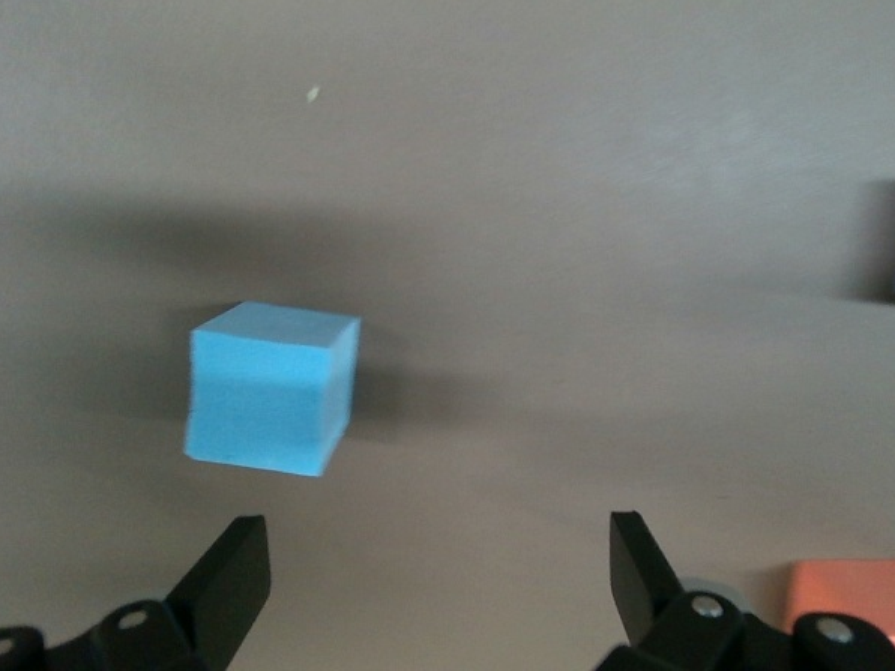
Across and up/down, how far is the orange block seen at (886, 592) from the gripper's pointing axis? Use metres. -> 0.233 right; 0.108 down
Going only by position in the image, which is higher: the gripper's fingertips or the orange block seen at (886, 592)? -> the gripper's fingertips
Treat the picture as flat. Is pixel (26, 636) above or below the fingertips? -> below
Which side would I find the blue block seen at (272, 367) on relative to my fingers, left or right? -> left
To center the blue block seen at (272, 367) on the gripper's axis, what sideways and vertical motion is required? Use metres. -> 0.076 left; 0.027 up
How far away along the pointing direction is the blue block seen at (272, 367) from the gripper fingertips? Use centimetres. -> 8.8
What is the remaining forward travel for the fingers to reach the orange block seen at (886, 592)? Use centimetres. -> 13.4
